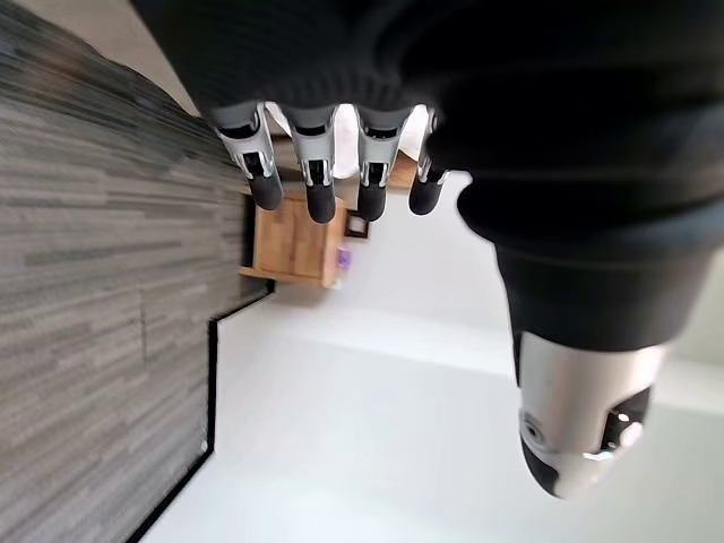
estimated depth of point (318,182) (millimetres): 158
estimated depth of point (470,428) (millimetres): 1362
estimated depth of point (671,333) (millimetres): 79
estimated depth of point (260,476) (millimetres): 1489
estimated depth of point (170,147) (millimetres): 1074
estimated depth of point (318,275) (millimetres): 1563
